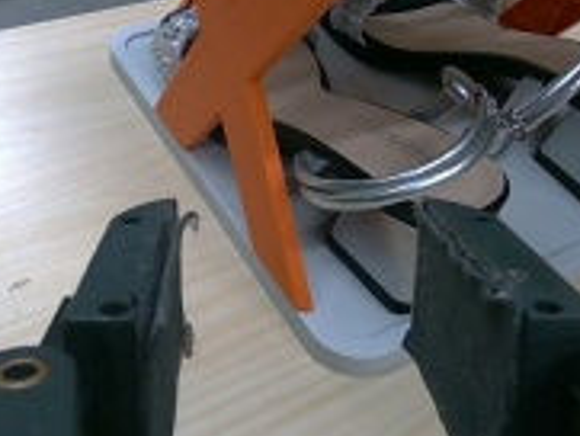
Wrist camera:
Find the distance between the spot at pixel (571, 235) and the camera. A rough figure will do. around 0.32m
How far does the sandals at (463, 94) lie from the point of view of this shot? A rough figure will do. around 0.27m
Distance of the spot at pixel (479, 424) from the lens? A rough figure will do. around 0.09m
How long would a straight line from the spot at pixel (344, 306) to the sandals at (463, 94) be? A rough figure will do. around 0.09m
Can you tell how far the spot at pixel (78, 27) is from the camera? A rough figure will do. around 0.43m
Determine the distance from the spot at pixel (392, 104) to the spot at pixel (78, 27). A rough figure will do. around 0.20m
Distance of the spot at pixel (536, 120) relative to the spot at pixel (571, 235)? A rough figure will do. around 0.06m
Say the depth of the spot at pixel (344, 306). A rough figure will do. around 0.28m
